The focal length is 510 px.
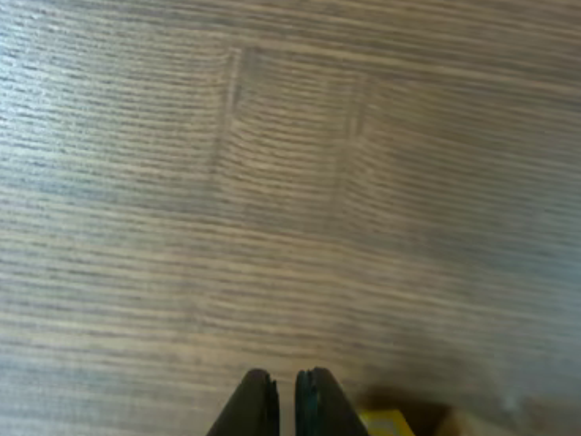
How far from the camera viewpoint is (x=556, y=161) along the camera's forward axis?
0.507ft

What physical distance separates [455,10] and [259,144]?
6.9 cm

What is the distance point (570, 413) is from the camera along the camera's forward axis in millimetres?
165

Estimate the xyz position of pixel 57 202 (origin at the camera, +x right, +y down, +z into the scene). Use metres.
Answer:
(-0.066, -0.004, 0.146)

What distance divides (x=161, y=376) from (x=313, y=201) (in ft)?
0.228

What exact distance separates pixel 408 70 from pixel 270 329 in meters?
0.086

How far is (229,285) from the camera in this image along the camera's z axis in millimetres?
152

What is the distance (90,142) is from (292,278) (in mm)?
70

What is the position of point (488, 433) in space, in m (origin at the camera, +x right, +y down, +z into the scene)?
(0.060, 0.065, 0.154)

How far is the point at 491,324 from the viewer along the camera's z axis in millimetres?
159

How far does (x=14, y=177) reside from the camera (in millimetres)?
144

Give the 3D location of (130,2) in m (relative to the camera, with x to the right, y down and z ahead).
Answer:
(-0.044, -0.060, 0.141)

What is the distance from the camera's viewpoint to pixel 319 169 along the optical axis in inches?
5.90

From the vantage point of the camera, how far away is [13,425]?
0.502ft

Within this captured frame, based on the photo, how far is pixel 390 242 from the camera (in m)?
0.154

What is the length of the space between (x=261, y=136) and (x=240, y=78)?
0.017 metres

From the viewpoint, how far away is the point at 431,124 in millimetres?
150

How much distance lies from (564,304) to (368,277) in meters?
0.064
